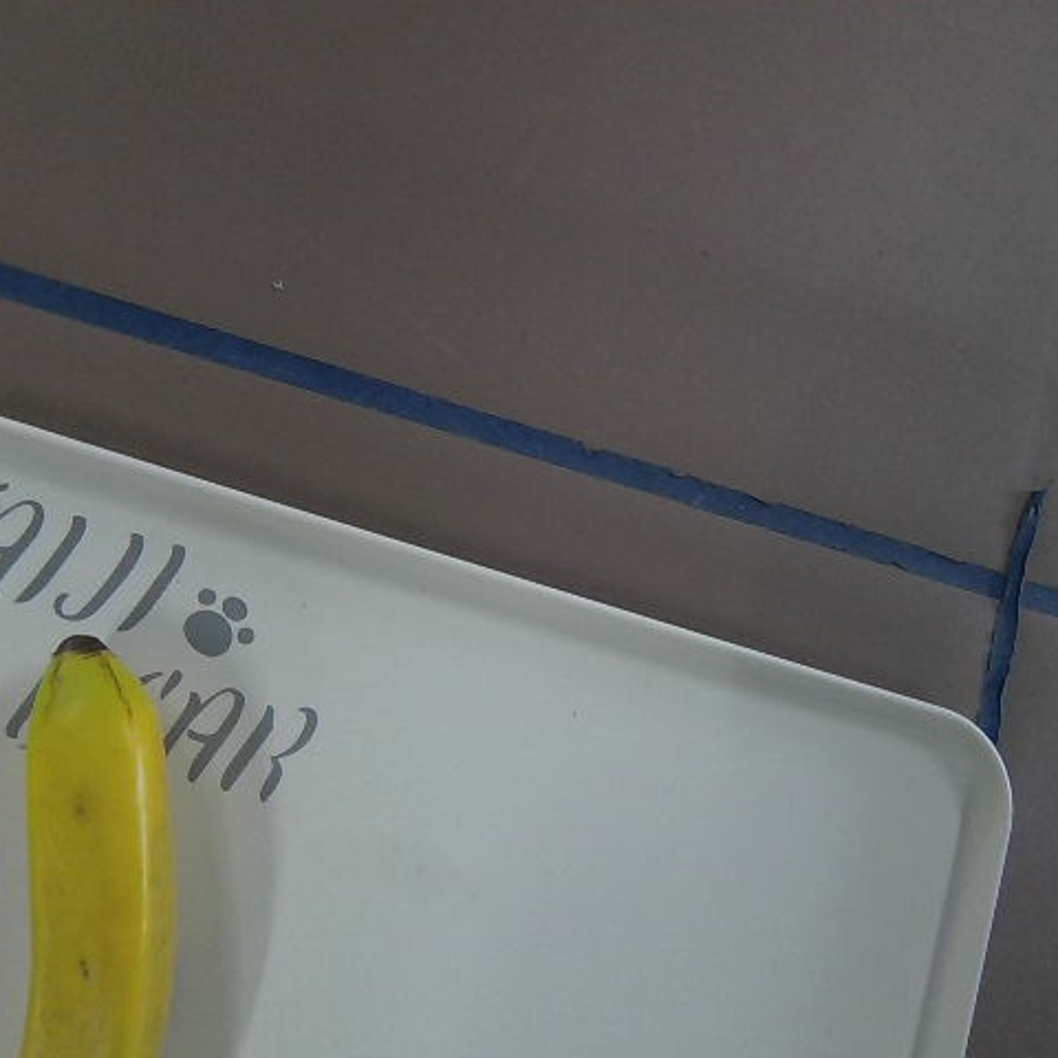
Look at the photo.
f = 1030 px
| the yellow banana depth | 257 mm. |
